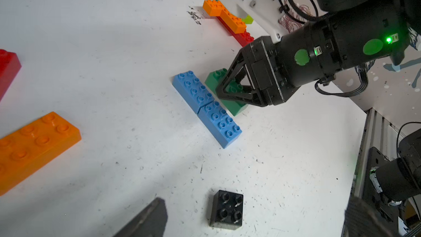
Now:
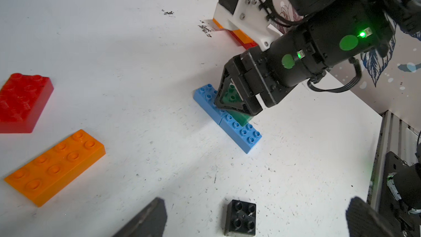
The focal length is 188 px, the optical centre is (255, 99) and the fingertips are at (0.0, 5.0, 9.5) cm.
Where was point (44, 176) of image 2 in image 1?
[7, 161]
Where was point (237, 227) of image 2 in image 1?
[223, 218]
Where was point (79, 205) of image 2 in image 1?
[49, 193]
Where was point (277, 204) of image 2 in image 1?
[264, 196]
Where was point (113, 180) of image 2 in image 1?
[90, 168]
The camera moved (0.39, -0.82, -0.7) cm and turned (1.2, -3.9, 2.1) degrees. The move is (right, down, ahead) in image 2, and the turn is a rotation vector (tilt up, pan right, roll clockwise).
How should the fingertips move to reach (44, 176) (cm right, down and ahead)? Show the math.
Same point in image 1: (7, 161)
Lens distortion: small
Corrected for the turn = (7, 161) rotated by (-1.2, 3.9, -2.1) degrees = (40, 168)
Shift in y = 168 - 176 = -8 px, too small to triangulate
Depth ~ 17.1 cm
Right of the camera ~ -19.4 cm
Down from the camera ~ 6.6 cm
Offset = (right, down, depth) - fingertips = (-19.4, 6.6, 17.1) - (0.0, 5.0, 9.5) = (-19.4, 1.6, 7.6) cm
If I closed now, would that point be between the fingertips? no
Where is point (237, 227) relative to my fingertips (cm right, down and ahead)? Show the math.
Same point in image 1: (223, 218)
Lens distortion: small
Corrected for the turn = (223, 218) rotated by (-1.2, 3.9, -2.1) degrees = (240, 223)
Shift in y = 223 - 227 = -4 px, too small to triangulate
Depth ~ 20.5 cm
Right of the camera ~ -2.0 cm
Down from the camera ~ 13.2 cm
Offset = (right, down, depth) - fingertips = (-2.0, 13.2, 20.5) - (0.0, 5.0, 9.5) = (-2.0, 8.2, 11.0) cm
If I closed now, would that point be between the fingertips? no
